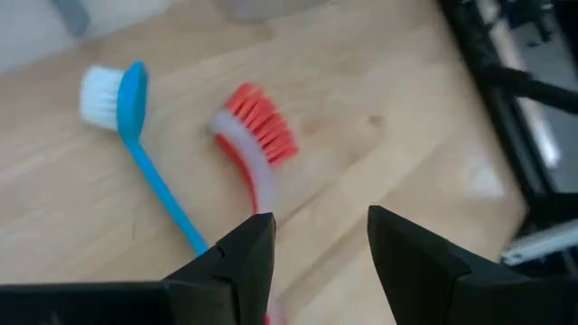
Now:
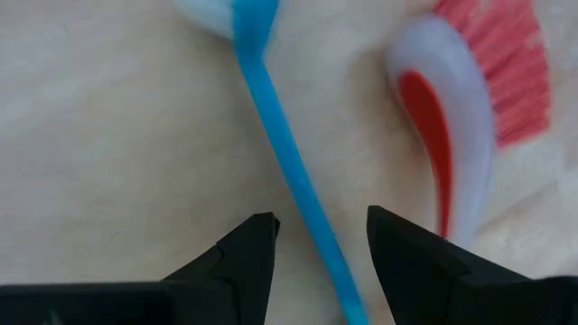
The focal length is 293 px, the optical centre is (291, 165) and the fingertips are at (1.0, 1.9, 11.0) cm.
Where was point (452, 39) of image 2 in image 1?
[232, 118]
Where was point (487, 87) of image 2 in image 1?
[255, 138]
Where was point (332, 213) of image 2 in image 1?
[195, 217]
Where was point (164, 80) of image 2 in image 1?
[78, 158]
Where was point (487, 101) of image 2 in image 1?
[257, 145]
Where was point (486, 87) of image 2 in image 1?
[255, 138]
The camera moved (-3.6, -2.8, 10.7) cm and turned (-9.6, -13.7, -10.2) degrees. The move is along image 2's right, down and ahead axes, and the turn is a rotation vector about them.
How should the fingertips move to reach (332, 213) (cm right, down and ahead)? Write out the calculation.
Match in image 1: (195, 217)
Lens distortion: small
Without the rotation = (195, 217) rotated by (9.6, 13.7, 10.2) degrees = (266, 155)
Parallax in x = 266 - 332 = -66 px
Pixels from centre = 266 - 291 = -25 px
Depth = (focal length · move right - pixels from centre · move ahead) / parallax = (293 · (-3.6) - (-25) · 10.7) / (-66) = (-1054.8 - (-267.5)) / (-66) = -787.3 / (-66) = 11.9 cm
Right of the camera = (x - centre x) · depth / focal length = (332 - 291) · 11.9 / 293 = 1.7 cm
Down from the camera = (y - centre y) · depth / focal length = (213 - 165) · 11.9 / 293 = 1.9 cm
Offset = (right, down, depth) - fingertips = (1.7, 1.9, 11.9) - (1.0, 1.9, 11.0) = (0.7, 0.0, 0.9) cm
If I closed now, would that point be between the fingertips? maybe
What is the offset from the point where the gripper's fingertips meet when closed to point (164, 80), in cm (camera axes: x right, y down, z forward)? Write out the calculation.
Match in image 1: (78, 158)
Lens distortion: small, but there's too little parallax to triangulate reliably
Depth ≈ 9.7 cm
Right of the camera = (x - centre x) · depth / focal length = (164 - 291) · 9.7 / 293 = -4.2 cm
Down from the camera = (y - centre y) · depth / focal length = (80 - 165) · 9.7 / 293 = -2.8 cm
Offset = (right, down, depth) - fingertips = (-4.2, -2.8, 9.7) - (1.0, 1.9, 11.0) = (-5.2, -4.7, -1.3) cm
If I closed now, would that point be between the fingertips? no
